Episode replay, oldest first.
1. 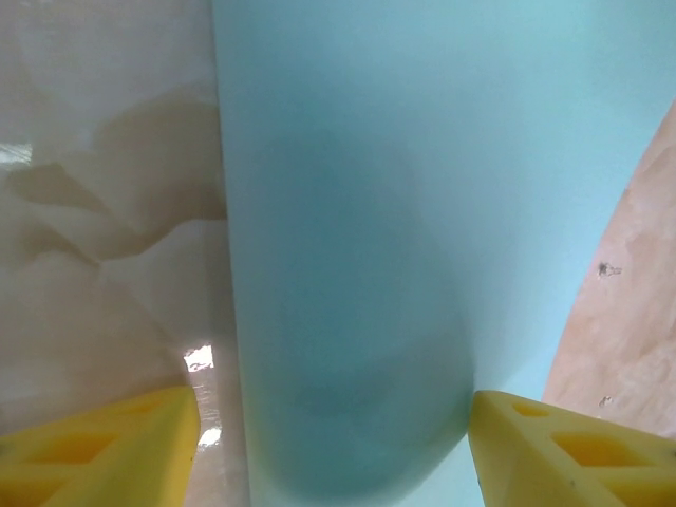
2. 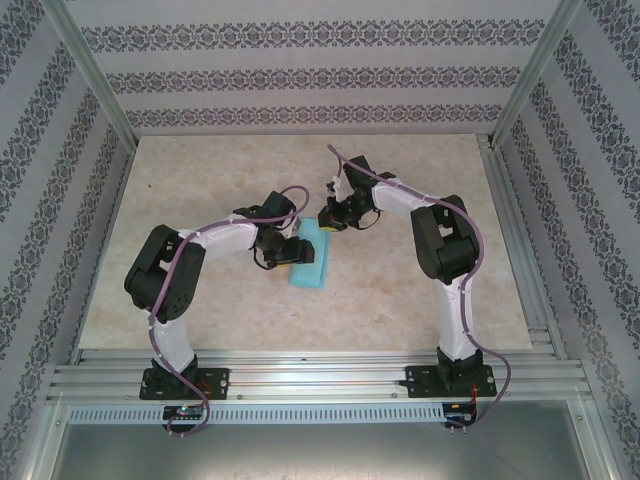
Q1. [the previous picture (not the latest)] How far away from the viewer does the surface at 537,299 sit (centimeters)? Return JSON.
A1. {"result_cm": 14.1}

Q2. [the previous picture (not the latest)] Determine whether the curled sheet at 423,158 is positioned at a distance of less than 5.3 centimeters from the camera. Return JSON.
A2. {"result": false}

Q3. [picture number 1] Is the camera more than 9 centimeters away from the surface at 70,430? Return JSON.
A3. {"result": false}

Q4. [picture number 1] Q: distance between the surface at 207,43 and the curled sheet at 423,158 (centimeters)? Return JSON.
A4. {"result_cm": 5.4}

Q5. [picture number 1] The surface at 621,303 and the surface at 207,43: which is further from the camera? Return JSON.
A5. {"result": "surface at 621,303"}

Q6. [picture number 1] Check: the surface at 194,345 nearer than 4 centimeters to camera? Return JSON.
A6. {"result": false}

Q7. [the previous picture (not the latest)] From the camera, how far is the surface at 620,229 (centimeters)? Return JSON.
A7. {"result_cm": 15.2}

